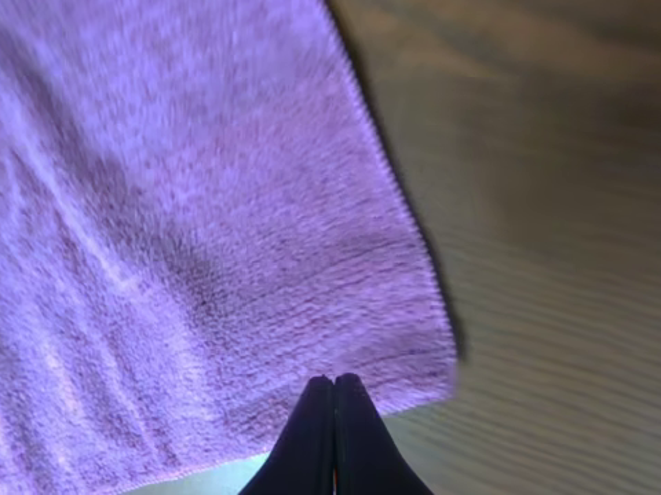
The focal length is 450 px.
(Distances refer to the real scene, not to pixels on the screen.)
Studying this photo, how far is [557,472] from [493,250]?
91 mm

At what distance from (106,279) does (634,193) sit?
206 mm

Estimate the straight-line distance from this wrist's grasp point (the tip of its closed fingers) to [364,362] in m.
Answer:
0.084

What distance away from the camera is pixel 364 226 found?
0.537 feet

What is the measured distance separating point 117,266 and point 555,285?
0.175 metres

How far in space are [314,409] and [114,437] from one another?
0.600 feet

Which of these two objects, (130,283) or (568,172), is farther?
(130,283)

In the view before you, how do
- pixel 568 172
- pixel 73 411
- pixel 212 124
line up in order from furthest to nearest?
1. pixel 73 411
2. pixel 212 124
3. pixel 568 172

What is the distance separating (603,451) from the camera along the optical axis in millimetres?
166

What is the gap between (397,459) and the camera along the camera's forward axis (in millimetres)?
61

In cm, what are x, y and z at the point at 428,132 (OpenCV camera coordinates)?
(3.4, -4.0, 15.4)

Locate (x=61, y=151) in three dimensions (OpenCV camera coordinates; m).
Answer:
(-0.113, -0.040, 0.185)

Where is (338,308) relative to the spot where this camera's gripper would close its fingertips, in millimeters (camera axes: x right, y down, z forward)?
(4, -11, 80)

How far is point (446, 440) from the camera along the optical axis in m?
0.178

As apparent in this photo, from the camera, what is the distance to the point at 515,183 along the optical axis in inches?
5.99

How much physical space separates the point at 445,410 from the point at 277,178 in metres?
0.111

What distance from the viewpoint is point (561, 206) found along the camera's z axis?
15.1cm

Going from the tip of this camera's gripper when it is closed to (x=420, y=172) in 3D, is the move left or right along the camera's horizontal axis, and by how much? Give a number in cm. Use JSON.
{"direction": "right", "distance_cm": 3.3}

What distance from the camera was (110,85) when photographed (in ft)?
0.572

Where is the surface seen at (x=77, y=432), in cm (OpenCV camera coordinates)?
(-12.5, 9.2, 21.9)

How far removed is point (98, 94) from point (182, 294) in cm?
8.7

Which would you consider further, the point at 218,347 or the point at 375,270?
the point at 218,347

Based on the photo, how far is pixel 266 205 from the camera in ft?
0.563

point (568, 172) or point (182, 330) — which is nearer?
point (568, 172)

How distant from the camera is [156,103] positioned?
17.2 centimetres

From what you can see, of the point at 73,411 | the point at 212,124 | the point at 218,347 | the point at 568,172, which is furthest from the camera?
the point at 73,411

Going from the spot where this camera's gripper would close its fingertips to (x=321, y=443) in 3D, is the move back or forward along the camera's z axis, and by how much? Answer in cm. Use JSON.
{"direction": "back", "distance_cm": 2.9}
